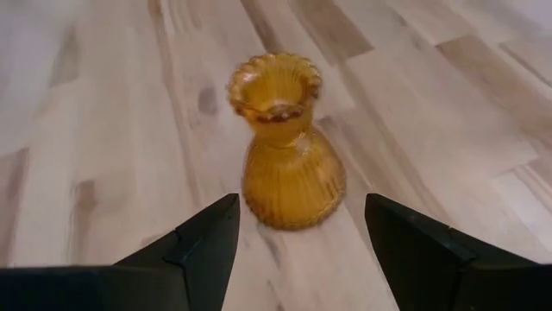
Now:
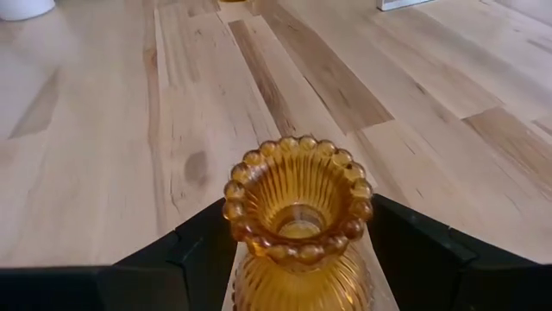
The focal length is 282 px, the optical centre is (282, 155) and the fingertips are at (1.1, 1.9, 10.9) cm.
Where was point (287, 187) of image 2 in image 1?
[271, 89]
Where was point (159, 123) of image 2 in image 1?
[171, 66]
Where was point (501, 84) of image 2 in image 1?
[477, 11]
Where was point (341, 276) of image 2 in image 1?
[315, 154]
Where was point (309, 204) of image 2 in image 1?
[286, 102]
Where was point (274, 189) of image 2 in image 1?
[262, 91]
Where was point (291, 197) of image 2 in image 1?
[274, 96]
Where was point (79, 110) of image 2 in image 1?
[101, 60]
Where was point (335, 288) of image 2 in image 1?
[312, 162]
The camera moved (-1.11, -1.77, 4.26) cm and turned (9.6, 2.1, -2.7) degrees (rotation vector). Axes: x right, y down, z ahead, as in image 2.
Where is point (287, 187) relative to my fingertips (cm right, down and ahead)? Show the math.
Match in image 1: (271, 89)
Lens distortion: small
Without the rotation = (271, 89) rotated by (-9.6, -2.1, 2.7) degrees = (263, 137)
Shift in y = 137 - 187 = -50 px
Pixels from centre = 137 - 155 = -18 px
Depth = (focal length · move down - pixels from centre · move ahead) / shift = (282 · (-1.77) - (-18) · 4.26) / (-50) = (-499.14 - (-76.68)) / (-50) = -422.46 / (-50) = 8.4 cm
Right of the camera = (x - centre x) · depth / focal length = (287 - 282) · 8.4 / 282 = 0.1 cm
Down from the camera = (y - centre y) · depth / focal length = (187 - 155) · 8.4 / 282 = 1.0 cm
From the fingertips = (right, down, depth) - fingertips = (0.1, 1.0, 8.4) - (1.1, 1.9, 10.9) = (-1.0, -0.9, -2.5) cm
If I closed now, would that point be between the fingertips? maybe
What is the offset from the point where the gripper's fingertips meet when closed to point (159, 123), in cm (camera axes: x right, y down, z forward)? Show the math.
Match in image 1: (171, 66)
Lens distortion: small
Without the rotation = (171, 66) rotated by (-9.6, -2.1, 2.7) degrees = (167, 110)
Shift in y = 110 - 123 = -13 px
Pixels from centre = 110 - 155 = -45 px
Depth = (focal length · move down - pixels from centre · move ahead) / shift = (282 · (-1.77) - (-45) · 4.26) / (-13) = (-499.14 - (-191.7)) / (-13) = -307.44 / (-13) = 23.6 cm
Right of the camera = (x - centre x) · depth / focal length = (159 - 282) · 23.6 / 282 = -10.3 cm
Down from the camera = (y - centre y) · depth / focal length = (123 - 155) · 23.6 / 282 = -2.7 cm
From the fingertips = (right, down, depth) - fingertips = (-10.3, -2.7, 23.6) - (1.1, 1.9, 10.9) = (-11.4, -4.6, 12.7) cm
If I closed now, would that point be between the fingertips? no
